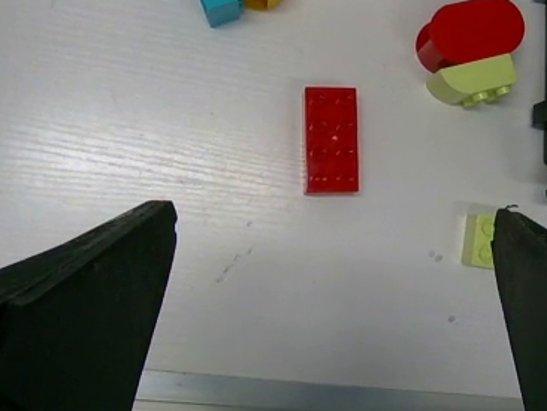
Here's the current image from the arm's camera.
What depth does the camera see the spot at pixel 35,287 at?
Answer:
It's about 9.6 centimetres away.
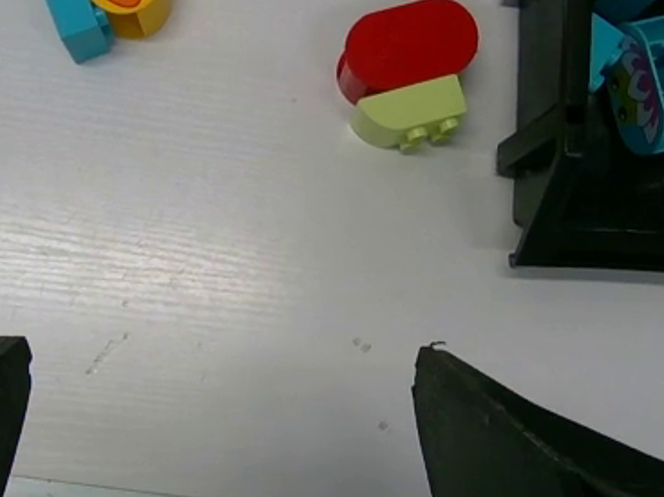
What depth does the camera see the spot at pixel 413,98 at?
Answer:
It's about 33.4 centimetres away.
